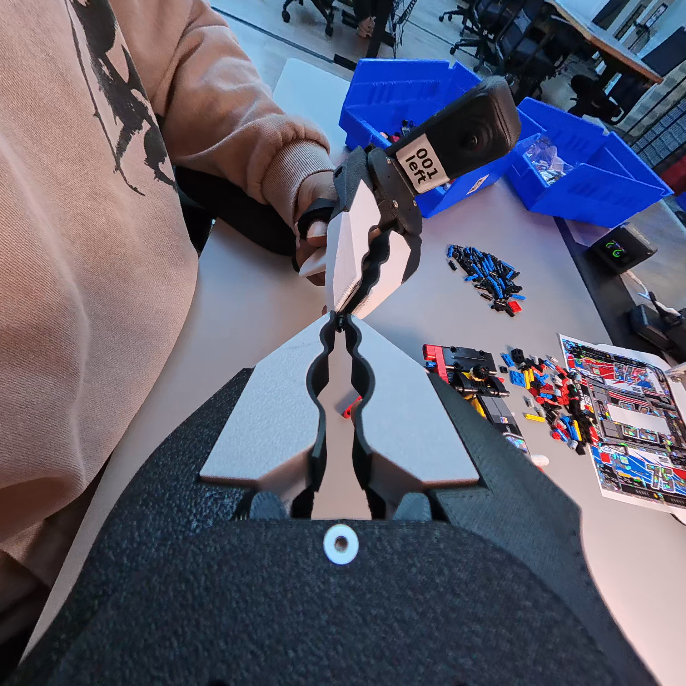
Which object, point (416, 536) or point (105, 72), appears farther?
point (105, 72)

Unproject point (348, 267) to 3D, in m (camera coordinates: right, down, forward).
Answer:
(0.003, -0.042, 0.160)

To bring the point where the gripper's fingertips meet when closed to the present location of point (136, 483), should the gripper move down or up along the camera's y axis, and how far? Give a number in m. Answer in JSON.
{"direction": "down", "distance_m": 0.046}

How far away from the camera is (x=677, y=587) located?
275 mm

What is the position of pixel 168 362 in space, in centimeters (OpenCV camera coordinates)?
(-13.9, 1.6, 22.8)

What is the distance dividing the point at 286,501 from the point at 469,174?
1.462ft

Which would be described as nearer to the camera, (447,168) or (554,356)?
(447,168)

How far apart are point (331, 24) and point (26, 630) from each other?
382.4 centimetres

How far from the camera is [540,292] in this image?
17.35 inches

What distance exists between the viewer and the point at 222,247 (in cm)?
29.7

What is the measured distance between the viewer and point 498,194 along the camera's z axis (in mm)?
557

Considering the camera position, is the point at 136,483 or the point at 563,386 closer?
the point at 136,483

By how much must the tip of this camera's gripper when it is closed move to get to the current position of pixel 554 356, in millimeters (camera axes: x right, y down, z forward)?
(280, 32, 228)

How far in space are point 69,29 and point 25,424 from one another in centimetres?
20.5

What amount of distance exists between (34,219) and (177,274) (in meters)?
0.104

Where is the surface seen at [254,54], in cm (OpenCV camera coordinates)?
(-62.0, -201.5, 201.0)

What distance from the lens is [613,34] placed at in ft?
13.521

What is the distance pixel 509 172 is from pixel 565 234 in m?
0.168

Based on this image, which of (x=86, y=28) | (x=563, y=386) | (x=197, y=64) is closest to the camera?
(x=86, y=28)

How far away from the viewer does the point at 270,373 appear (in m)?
0.094

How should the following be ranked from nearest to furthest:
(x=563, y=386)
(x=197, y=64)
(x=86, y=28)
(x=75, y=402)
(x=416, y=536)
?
(x=416, y=536)
(x=75, y=402)
(x=86, y=28)
(x=197, y=64)
(x=563, y=386)

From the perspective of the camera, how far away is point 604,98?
2706 millimetres

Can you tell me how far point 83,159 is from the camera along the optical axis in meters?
0.158

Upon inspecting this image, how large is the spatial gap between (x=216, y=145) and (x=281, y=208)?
8.3cm

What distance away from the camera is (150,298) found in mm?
199

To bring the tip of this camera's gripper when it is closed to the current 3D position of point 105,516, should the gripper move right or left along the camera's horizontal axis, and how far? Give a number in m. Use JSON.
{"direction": "left", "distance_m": 0.145}

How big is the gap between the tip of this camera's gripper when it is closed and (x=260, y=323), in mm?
141
